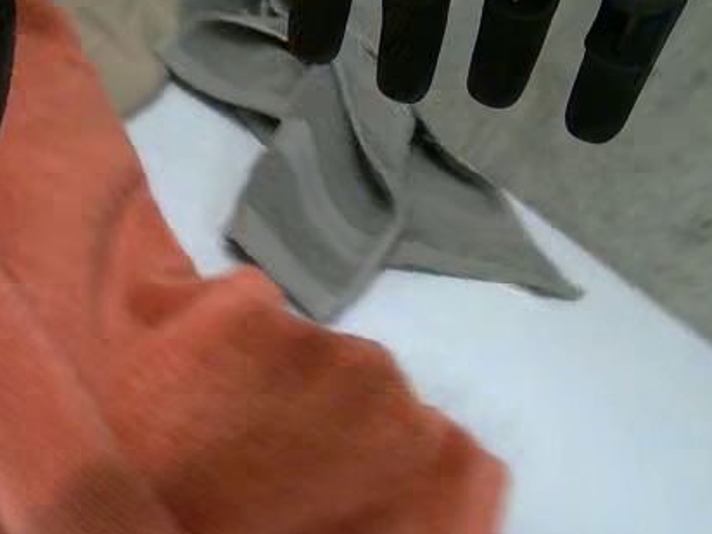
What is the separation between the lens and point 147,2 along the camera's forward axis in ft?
1.765

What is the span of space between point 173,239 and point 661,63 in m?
0.445

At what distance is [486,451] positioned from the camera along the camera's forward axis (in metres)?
0.300

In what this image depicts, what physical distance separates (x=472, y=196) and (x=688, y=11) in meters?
0.215

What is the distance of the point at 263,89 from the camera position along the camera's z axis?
486 mm

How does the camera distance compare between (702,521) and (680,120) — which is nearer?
(702,521)

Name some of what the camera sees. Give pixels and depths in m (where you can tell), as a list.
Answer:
- grey towel (337,173): 0.431 m
- orange towel (268,483)

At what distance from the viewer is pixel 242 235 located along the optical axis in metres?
0.350

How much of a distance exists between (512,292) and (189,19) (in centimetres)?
31.7

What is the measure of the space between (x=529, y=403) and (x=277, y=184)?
0.186 m

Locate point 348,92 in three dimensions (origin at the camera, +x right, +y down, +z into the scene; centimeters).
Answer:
(-0.6, -11.9, 47.3)

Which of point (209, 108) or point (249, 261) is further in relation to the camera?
point (209, 108)

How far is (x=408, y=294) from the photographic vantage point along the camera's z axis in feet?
1.361

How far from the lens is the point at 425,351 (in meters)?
0.376

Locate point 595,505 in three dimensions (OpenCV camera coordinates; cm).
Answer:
(11.7, 11.7, 33.7)

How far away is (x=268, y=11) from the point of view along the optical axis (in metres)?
0.558

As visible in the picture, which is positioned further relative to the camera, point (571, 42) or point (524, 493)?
point (571, 42)

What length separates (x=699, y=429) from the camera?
453 millimetres
